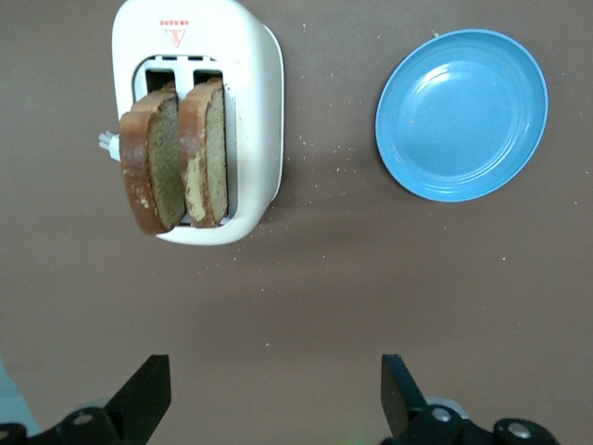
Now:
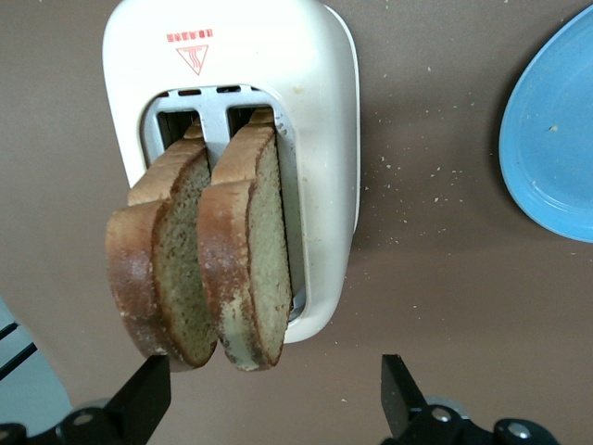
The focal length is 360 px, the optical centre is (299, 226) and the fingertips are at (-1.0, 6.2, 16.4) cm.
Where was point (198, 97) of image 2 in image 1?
[175, 62]
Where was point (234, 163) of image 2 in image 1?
[199, 92]
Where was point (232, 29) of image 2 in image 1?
[202, 21]
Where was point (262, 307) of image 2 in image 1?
[210, 179]
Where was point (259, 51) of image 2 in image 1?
[217, 36]
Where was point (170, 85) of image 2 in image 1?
[157, 52]
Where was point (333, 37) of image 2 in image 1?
[262, 38]
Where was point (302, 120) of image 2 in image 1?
[240, 80]
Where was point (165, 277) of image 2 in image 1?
[152, 155]
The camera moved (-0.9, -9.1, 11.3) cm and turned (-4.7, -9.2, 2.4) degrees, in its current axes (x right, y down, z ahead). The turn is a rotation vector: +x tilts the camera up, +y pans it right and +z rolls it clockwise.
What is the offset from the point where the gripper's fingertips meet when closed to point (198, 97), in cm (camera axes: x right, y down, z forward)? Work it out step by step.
Match in image 1: (175, 62)
Lens distortion: small
Without the rotation = (175, 62) rotated by (4.7, 9.2, -2.4) degrees = (226, 37)
Disparity in y = 37 - 97 = -60 px
Pixels from centre = 37 - 226 = -189 px
Depth = (focal length * move down - pixels from centre * move ahead) / disparity = (360 * (-9.1) - (-189) * 11.3) / (-60) = (-3276 - (-2135.7)) / (-60) = -1140.3 / (-60) = 19.0 cm
Right of the camera = (x - centre x) * depth / focal length = (198 - 299) * 19.0 / 360 = -5.3 cm
Down from the camera = (y - centre y) * depth / focal length = (97 - 226) * 19.0 / 360 = -6.8 cm
From the fingertips = (right, down, depth) - fingertips = (-5.3, -6.8, 19.0) - (-1.0, 6.2, 16.4) = (-4.3, -13.0, 2.6) cm
If I closed now, would that point be between the fingertips? no
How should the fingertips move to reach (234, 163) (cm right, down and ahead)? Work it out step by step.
Match in image 1: (199, 92)
Lens distortion: small
Without the rotation = (199, 92) rotated by (4.7, 9.2, -2.4) degrees = (251, 65)
Disparity in y = 65 - 163 = -98 px
Pixels from centre = 65 - 226 = -161 px
Depth = (focal length * move down - pixels from centre * move ahead) / disparity = (360 * (-9.1) - (-161) * 11.3) / (-98) = (-3276 - (-1819.3)) / (-98) = -1456.7 / (-98) = 14.9 cm
Right of the camera = (x - centre x) * depth / focal length = (234 - 299) * 14.9 / 360 = -2.7 cm
Down from the camera = (y - centre y) * depth / focal length = (163 - 226) * 14.9 / 360 = -2.6 cm
From the fingertips = (right, down, depth) - fingertips = (-2.7, -2.6, 14.9) - (-1.0, 6.2, 16.4) = (-1.7, -8.8, -1.5) cm
If I closed now, would that point be between the fingertips? no
